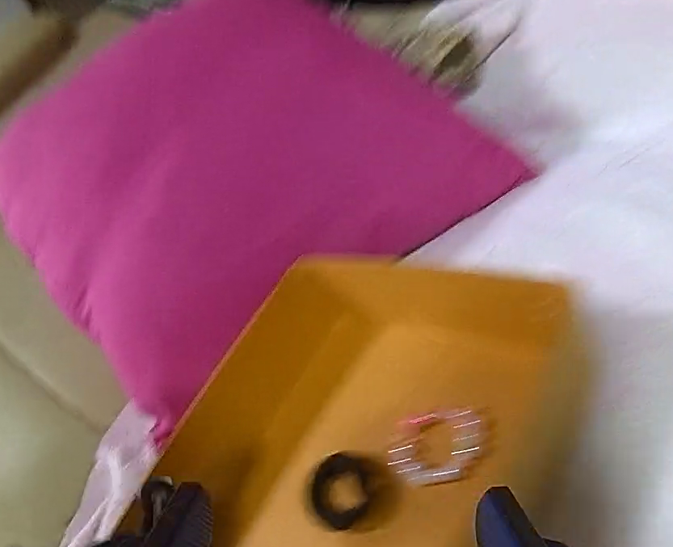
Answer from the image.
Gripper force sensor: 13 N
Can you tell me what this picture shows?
It shows an orange box holding a black ring-shaped item and a pale, pinkish ring-shaped item, next to a bright pink cushion and some white fabric.
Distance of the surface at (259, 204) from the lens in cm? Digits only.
33.6
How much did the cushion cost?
I can't tell its price from a photo.
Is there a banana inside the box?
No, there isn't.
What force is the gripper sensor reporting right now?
The gripper force sensor reads 13 N.
